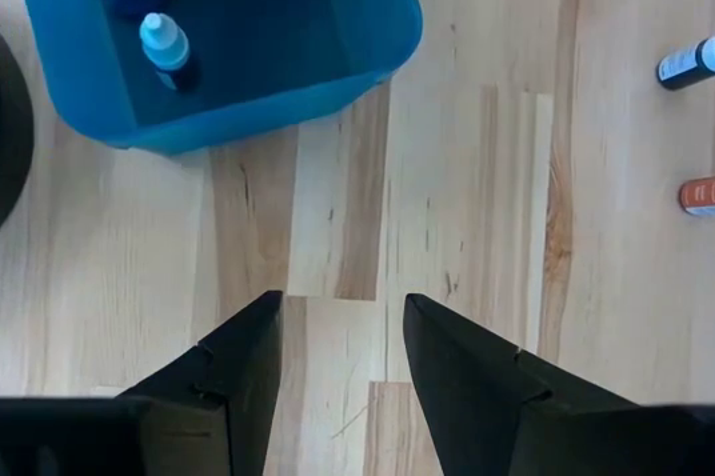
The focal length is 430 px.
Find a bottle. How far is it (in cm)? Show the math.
Location: (704, 60)
Opposite edges: (693, 46), (705, 77)
Size in the image = √((705 − 693)² + (77 − 46)²) = 33 px
True size ≈ 1.6 cm
Distance = focal length × true size / size in the image = 430 × 1.6 / 33 = 20.8 cm
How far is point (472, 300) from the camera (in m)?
0.219
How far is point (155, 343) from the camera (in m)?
0.203
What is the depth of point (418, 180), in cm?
21.8
